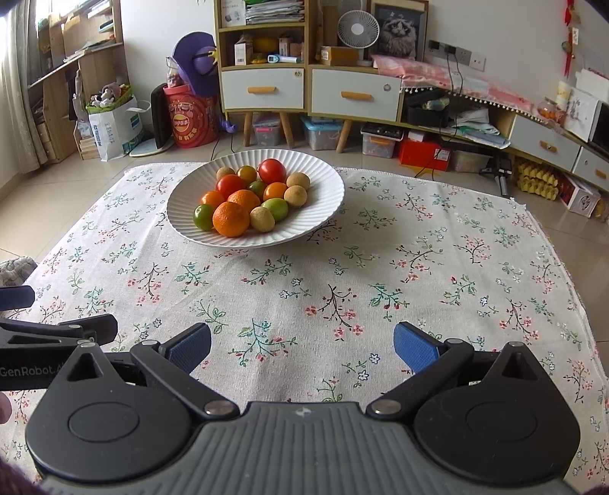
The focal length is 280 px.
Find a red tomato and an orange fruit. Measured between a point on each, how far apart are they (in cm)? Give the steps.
Red tomato: at (271, 171), depth ≈ 33.6 cm
Orange fruit: at (231, 219), depth ≈ 26.2 cm
Offset in the image plane ≈ 7.6 cm
Depth offset = 33.6 − 26.2 = 7.4 cm
Total distance = √(offset in the image plane² + depth offset²) = √(7.6² + 7.4²) = 10.6 cm
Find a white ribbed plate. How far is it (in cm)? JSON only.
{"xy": [326, 191], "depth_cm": 32.1}
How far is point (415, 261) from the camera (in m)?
0.287
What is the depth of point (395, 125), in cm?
107.6
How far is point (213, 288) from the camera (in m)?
0.266
